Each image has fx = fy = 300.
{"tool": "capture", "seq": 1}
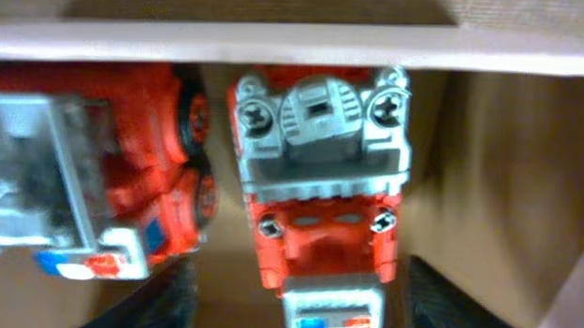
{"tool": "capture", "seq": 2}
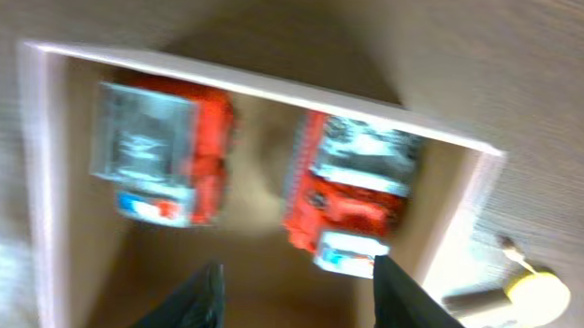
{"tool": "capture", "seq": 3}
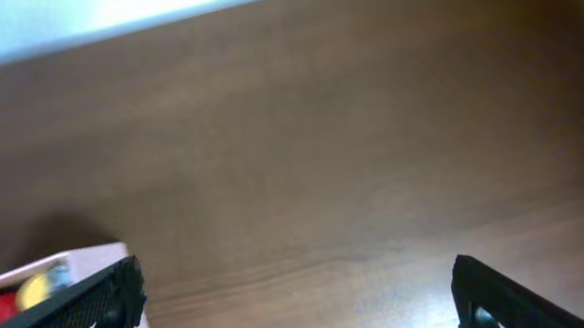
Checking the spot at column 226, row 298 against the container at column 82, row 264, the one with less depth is the container at column 82, row 264.
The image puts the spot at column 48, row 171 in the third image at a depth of 17 in.
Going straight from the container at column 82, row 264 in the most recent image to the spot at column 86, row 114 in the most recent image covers 9 in.
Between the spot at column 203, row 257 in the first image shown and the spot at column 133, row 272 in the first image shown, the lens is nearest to the spot at column 133, row 272 in the first image shown.
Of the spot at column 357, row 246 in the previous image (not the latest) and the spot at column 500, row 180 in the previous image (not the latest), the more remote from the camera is the spot at column 500, row 180 in the previous image (not the latest).
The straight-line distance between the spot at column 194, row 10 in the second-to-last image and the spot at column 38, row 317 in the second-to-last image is 12 in.
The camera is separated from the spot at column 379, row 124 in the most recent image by 17 in.
